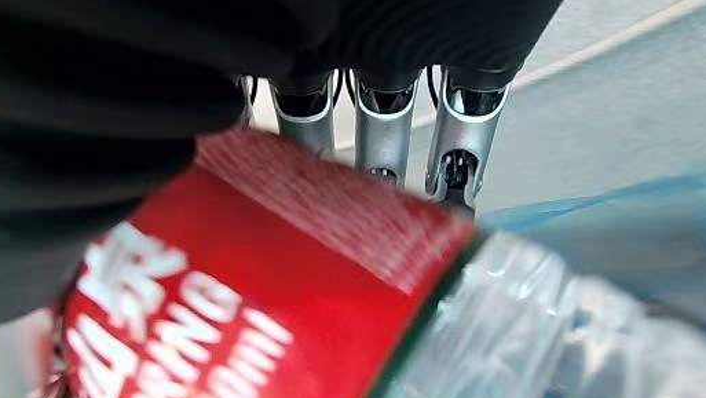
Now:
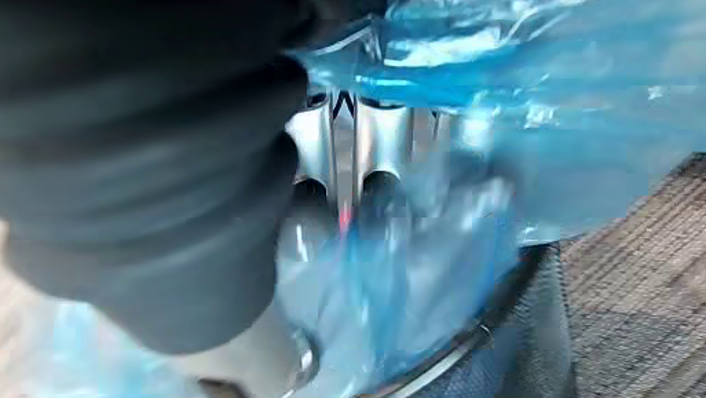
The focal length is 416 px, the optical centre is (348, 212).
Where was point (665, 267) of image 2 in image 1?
out of view
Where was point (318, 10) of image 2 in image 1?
on the gripper
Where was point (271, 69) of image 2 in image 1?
on the gripper
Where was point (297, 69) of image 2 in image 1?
on the gripper
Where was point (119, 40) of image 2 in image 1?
on the gripper
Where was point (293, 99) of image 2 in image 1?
on the gripper
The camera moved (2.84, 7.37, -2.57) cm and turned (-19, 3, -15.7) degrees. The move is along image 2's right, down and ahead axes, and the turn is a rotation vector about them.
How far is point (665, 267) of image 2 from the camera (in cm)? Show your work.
In image 1: out of view, so can't triangulate
Depth ≈ 35.0 cm
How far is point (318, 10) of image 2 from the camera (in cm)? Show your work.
In image 1: it moves with the camera, so can't triangulate
Depth ≈ 5.7 cm
